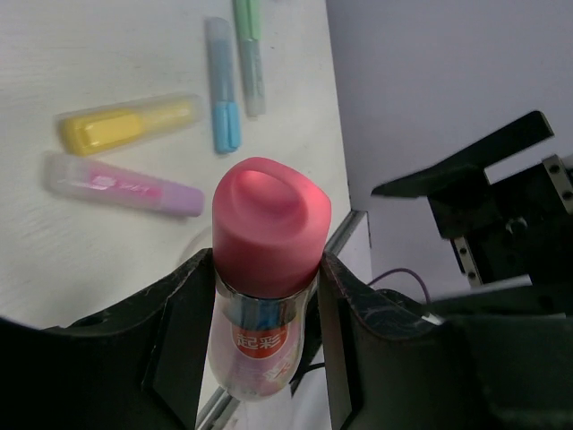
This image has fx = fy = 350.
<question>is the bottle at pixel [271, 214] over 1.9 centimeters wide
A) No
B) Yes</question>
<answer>B</answer>
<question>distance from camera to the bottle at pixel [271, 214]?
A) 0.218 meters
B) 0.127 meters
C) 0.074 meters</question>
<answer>B</answer>
